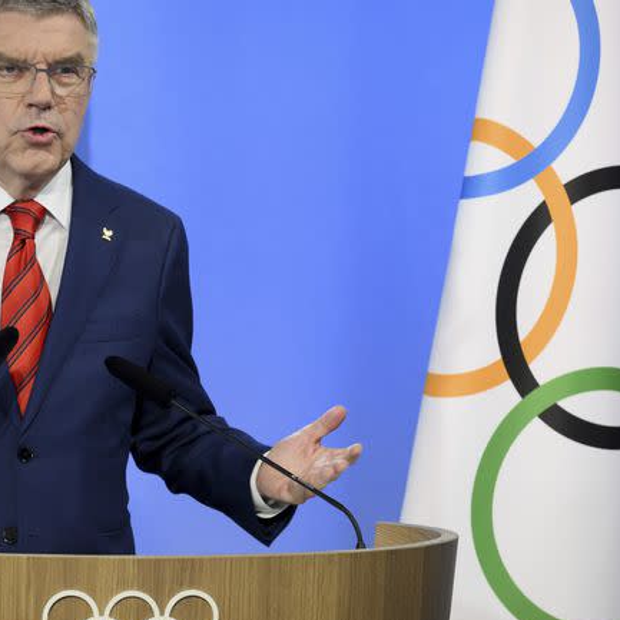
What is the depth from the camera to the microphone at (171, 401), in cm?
778.7
